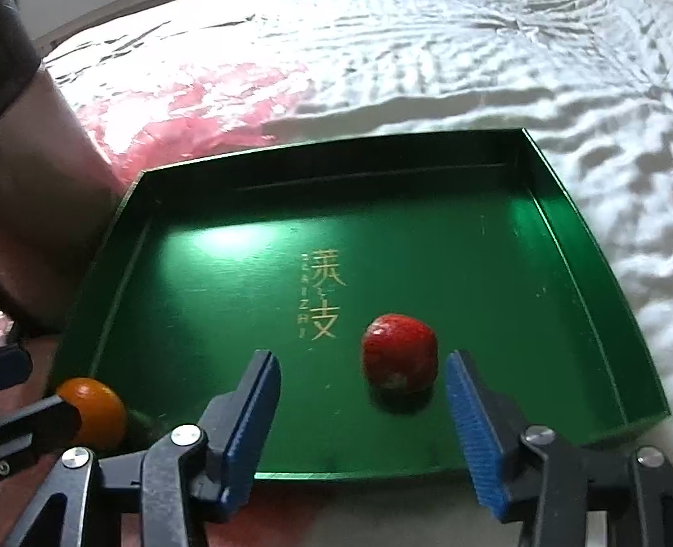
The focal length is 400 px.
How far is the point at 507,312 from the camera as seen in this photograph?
0.20m

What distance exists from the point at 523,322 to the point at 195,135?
300mm

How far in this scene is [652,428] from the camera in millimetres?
132

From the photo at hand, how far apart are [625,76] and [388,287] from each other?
45.9 centimetres

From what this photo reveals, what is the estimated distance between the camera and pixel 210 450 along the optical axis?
0.08 meters

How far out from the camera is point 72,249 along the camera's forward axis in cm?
22.3

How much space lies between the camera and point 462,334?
0.631 feet

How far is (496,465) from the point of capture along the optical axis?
0.07m

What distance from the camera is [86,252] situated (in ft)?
0.77

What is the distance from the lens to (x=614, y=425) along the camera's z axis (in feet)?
0.47

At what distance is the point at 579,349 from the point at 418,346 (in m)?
0.09

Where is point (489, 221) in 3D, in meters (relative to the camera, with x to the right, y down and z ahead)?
(0.098, -0.033, 0.241)

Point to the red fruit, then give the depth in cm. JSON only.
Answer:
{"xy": [398, 363], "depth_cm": 15.9}

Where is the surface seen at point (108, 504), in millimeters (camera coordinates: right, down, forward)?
(-51, 52, 66)

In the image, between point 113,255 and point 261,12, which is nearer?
point 113,255

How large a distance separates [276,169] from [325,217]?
0.191ft

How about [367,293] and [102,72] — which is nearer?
[367,293]

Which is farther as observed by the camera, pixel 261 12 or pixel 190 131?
pixel 261 12

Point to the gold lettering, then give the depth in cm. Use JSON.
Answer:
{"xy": [322, 295], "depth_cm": 22.1}
